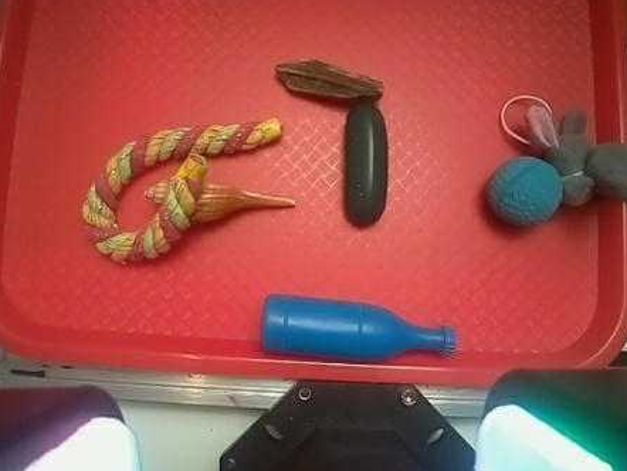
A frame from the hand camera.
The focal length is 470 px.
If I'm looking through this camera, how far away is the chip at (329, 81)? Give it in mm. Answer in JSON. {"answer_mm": 284}
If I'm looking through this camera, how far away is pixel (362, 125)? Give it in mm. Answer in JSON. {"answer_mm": 280}
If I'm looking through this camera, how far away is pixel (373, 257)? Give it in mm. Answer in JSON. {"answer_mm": 291}
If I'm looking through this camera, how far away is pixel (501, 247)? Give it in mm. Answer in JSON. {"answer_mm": 293}
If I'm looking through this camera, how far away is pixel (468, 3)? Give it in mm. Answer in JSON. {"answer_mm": 310}
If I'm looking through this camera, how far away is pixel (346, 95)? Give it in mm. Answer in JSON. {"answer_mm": 284}
